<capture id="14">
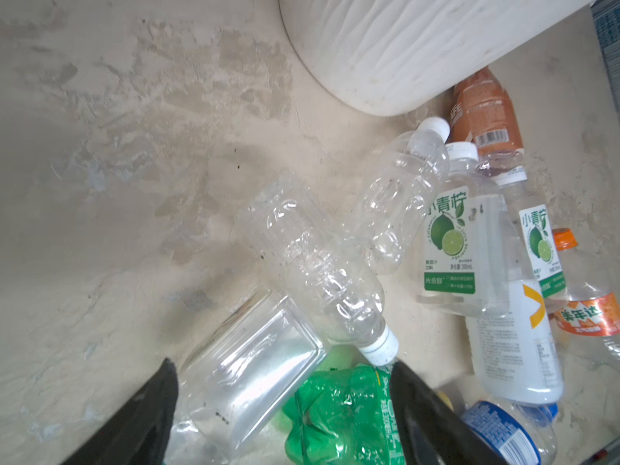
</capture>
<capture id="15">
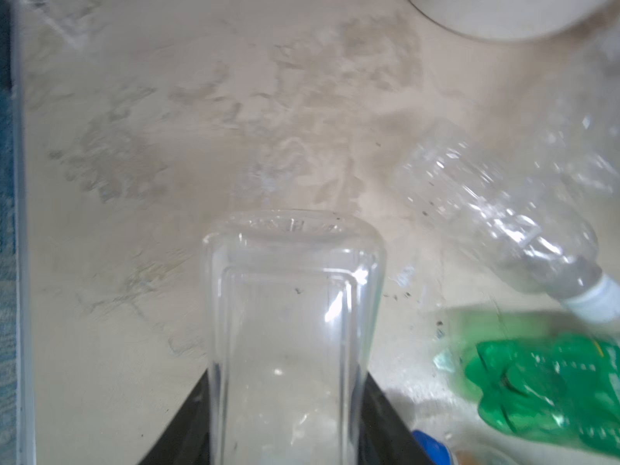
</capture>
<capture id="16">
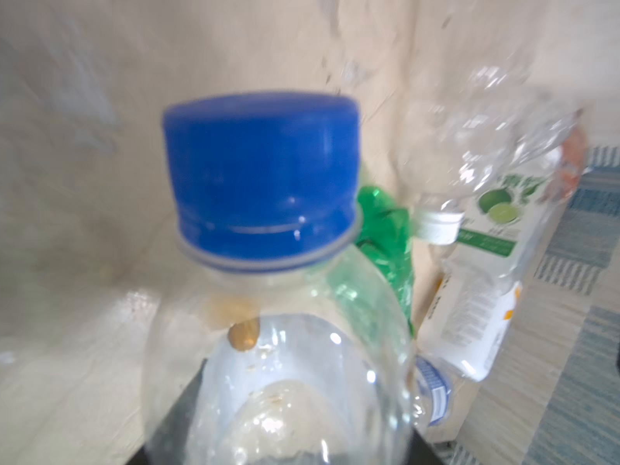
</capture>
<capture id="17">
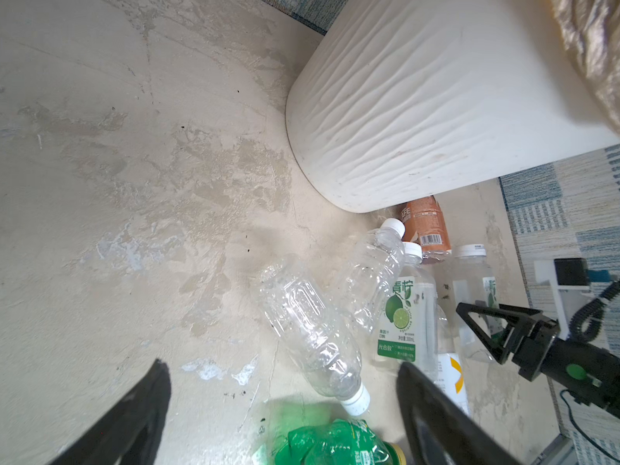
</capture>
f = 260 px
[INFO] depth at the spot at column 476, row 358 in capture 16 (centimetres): 26.5
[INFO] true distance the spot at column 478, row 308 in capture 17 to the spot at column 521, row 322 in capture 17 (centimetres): 5.3
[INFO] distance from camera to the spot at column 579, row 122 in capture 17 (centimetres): 18.6
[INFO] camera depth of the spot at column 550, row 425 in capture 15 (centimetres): 17.2
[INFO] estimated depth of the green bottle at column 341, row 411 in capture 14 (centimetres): 19.5
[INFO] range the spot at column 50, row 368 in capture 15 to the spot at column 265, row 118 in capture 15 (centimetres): 30.5
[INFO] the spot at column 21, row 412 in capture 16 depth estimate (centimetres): 9.4
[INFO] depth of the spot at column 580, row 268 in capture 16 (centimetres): 69.9
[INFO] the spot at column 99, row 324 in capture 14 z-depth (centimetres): 17.0
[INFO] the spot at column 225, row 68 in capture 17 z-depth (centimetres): 30.4
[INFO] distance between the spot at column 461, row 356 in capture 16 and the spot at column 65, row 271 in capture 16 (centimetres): 30.9
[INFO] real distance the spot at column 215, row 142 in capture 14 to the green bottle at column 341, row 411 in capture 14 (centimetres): 22.2
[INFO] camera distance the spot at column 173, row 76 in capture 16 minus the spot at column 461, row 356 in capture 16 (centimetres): -17.0
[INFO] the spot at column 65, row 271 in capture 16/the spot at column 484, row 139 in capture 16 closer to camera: spot at column 65, row 271 in capture 16
